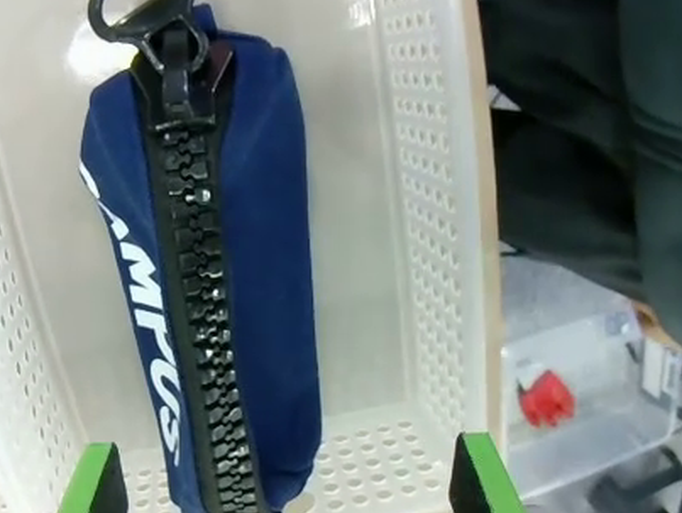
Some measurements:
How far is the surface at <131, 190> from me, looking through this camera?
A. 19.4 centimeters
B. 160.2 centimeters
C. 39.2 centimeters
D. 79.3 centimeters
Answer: A
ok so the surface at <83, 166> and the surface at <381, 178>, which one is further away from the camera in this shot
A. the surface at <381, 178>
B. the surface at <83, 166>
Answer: A
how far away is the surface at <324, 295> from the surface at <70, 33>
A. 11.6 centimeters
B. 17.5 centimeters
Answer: B
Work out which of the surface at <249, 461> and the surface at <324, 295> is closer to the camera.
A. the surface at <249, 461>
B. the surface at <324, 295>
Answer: A
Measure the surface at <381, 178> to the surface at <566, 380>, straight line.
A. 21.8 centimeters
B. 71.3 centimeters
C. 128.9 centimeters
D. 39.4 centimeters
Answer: C
